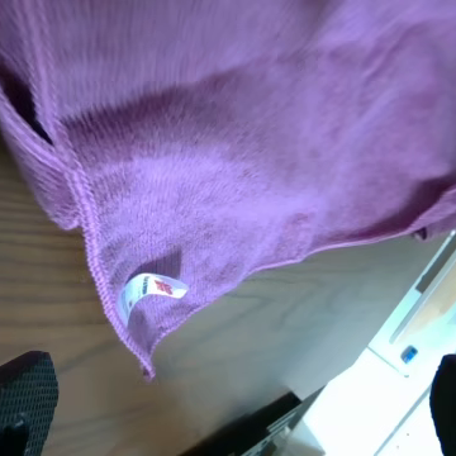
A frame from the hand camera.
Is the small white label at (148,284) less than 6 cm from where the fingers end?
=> Nope.
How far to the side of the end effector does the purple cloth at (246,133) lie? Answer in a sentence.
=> Taken left-right from the claw, the purple cloth is located 0.3 cm to the right.
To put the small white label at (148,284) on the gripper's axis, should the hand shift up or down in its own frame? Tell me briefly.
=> The gripper should go down.
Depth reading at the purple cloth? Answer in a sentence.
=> The camera's distance to the purple cloth comes out to 16.1 cm.
